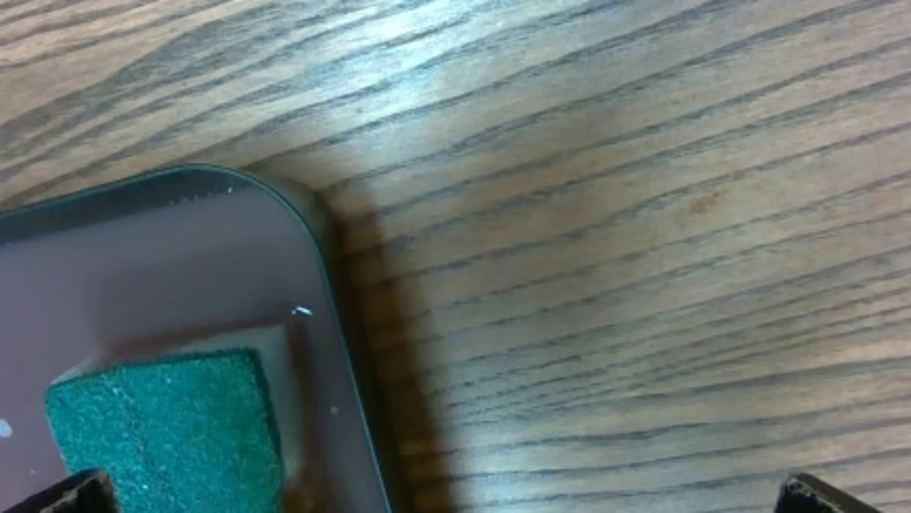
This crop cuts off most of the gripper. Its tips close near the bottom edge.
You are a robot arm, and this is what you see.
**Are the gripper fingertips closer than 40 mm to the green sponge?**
no

